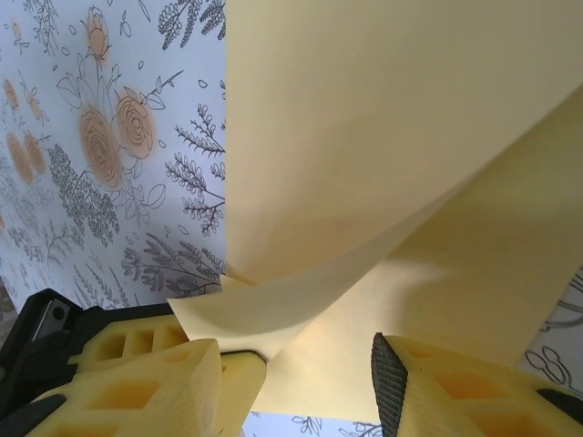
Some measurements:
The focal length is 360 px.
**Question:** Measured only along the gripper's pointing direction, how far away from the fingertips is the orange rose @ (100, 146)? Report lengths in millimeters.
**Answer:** 107

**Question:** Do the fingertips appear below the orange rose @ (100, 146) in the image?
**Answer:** Yes

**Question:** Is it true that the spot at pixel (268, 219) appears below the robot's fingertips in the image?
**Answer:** No

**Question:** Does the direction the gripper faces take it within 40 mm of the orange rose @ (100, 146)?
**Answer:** No

